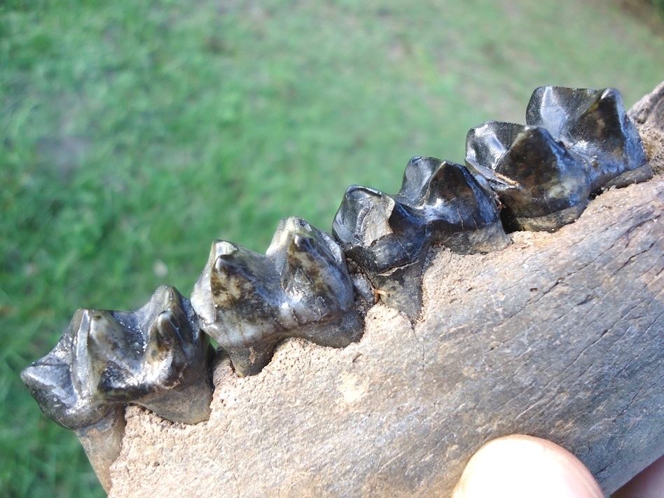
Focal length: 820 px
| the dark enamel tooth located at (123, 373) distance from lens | 10.5 cm |
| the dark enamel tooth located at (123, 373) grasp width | 2.3 cm |
